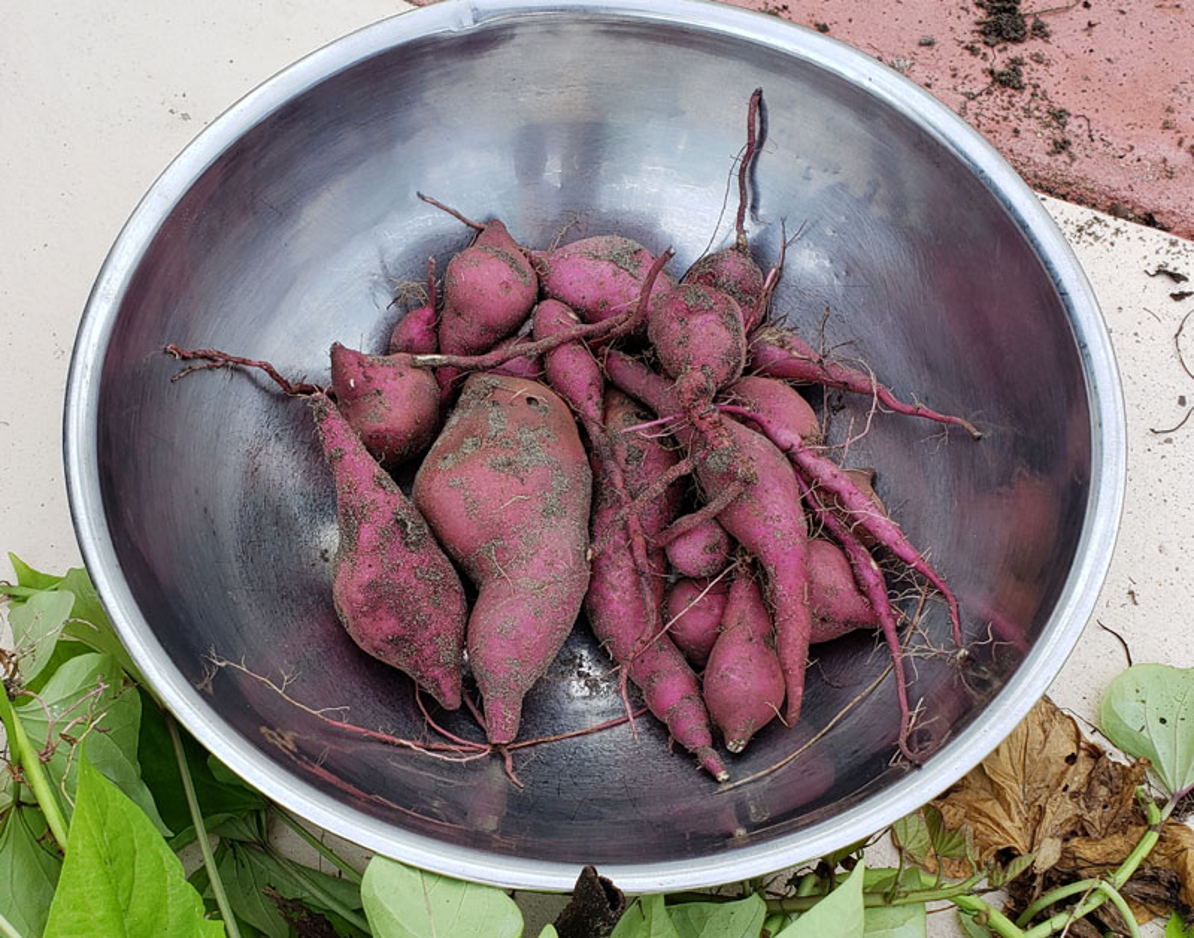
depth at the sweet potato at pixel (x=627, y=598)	652 millimeters
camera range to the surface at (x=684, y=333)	640 millimeters
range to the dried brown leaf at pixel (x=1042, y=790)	693 millimeters
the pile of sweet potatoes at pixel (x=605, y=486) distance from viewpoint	664 millimeters
